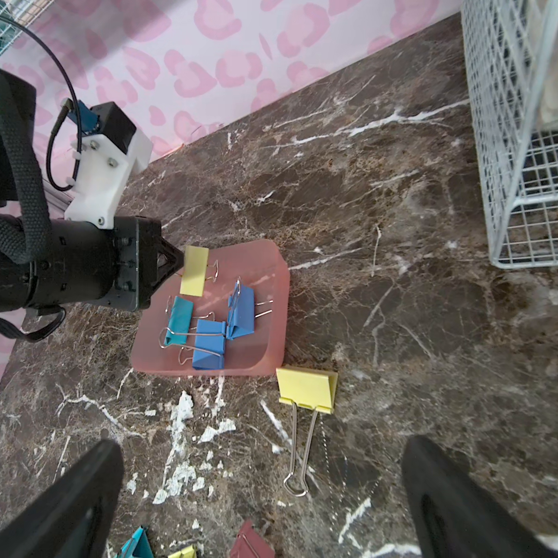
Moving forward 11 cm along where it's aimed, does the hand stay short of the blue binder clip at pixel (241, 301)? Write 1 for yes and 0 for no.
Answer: 1
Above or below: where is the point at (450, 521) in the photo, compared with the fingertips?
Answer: below
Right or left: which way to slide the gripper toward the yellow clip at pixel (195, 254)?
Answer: left
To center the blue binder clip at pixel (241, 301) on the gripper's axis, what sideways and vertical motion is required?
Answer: left by 2.1 cm and down by 8.5 cm
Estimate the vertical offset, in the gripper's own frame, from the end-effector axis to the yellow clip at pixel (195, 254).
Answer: down by 4.2 cm
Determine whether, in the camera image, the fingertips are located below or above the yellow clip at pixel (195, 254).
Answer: below
